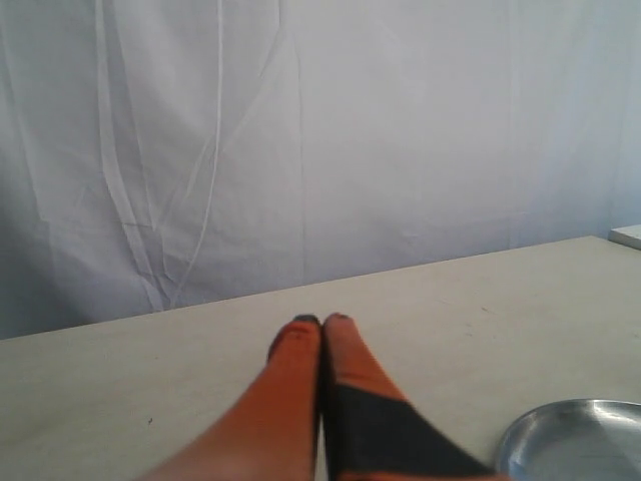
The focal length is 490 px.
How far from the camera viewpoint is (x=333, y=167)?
0.82m

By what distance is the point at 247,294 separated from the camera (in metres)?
0.83

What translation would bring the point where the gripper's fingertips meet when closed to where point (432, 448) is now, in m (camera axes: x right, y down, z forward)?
(0.013, -0.001, -0.053)

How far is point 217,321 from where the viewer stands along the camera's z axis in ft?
2.16

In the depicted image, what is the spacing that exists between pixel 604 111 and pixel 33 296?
1.07m

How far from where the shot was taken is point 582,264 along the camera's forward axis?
0.87 meters

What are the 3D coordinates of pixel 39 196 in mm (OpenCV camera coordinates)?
(-377, -29, 671)

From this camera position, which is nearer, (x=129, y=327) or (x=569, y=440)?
(x=569, y=440)

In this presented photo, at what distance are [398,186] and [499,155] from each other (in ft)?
0.72

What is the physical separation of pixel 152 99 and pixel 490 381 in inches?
22.02

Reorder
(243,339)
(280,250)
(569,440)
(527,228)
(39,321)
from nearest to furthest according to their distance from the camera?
(569,440)
(243,339)
(39,321)
(280,250)
(527,228)

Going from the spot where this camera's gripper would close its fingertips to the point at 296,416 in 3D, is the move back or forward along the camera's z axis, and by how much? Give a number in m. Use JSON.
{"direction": "back", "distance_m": 0.046}

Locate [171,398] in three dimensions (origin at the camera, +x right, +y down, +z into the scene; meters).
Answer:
(-0.150, 0.183, 0.504)

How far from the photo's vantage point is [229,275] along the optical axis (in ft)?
2.66

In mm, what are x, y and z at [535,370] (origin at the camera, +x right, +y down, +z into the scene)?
(241, 169, 555)

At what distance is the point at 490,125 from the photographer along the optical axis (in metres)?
0.92

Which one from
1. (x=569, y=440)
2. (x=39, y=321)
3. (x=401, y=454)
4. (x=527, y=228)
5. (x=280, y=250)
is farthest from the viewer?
(x=527, y=228)

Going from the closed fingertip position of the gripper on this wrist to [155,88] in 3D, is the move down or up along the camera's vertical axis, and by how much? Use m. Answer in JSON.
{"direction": "up", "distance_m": 0.212}

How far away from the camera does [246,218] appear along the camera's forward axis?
79.4 cm

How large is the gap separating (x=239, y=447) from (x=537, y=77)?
3.256 feet

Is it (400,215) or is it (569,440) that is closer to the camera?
(569,440)

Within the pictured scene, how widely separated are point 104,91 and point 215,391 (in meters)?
0.42

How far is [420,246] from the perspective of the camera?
3.079 feet

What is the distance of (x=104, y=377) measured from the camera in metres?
0.54

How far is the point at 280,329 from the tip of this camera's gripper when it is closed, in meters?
0.53

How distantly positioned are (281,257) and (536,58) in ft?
1.92

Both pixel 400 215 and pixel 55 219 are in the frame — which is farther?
pixel 400 215
